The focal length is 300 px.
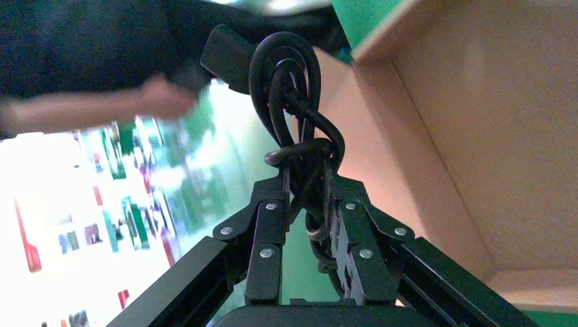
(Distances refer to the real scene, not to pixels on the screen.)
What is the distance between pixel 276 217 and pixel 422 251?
53 mm

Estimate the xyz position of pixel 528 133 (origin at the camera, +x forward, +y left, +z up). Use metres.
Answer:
(0.224, -0.182, 0.026)

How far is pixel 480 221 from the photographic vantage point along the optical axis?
26.4 centimetres

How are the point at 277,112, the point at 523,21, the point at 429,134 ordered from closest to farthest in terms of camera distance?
the point at 277,112, the point at 523,21, the point at 429,134

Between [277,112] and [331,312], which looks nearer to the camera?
[331,312]

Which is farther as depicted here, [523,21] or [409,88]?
[409,88]

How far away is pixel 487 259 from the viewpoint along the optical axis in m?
0.270

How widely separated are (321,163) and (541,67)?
181mm

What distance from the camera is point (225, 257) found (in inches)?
3.97

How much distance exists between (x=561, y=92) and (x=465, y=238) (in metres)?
0.136

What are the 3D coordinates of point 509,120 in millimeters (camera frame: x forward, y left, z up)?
(231, -173, 36)

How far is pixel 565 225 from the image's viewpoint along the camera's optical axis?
0.221 meters

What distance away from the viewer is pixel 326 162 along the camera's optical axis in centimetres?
15.5

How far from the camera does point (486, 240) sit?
0.265m

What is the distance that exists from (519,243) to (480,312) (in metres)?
0.224

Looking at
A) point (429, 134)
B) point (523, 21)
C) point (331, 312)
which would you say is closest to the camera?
point (331, 312)

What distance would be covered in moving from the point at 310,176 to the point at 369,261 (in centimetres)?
7.0

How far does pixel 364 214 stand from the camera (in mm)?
117

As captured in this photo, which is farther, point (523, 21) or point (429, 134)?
point (429, 134)

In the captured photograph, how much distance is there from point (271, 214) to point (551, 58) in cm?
22.4

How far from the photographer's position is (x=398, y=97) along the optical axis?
0.958 ft

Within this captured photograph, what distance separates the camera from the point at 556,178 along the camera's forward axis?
0.219 m

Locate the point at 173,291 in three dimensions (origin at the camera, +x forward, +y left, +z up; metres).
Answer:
(0.083, 0.033, -0.035)
